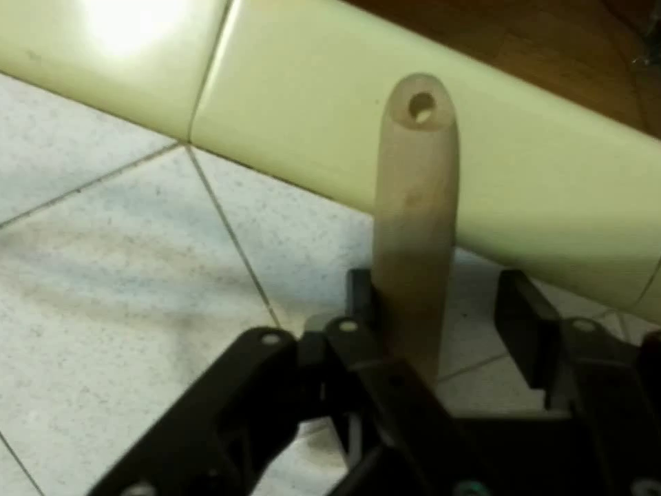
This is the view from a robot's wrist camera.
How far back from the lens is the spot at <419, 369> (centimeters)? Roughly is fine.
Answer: 16 centimeters
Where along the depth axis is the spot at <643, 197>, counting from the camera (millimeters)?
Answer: 158 millimeters
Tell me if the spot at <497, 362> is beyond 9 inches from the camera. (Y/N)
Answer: N
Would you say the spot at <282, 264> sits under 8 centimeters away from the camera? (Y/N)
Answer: N
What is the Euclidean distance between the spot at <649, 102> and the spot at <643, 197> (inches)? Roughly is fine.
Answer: 40 inches
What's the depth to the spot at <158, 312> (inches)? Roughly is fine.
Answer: 7 inches
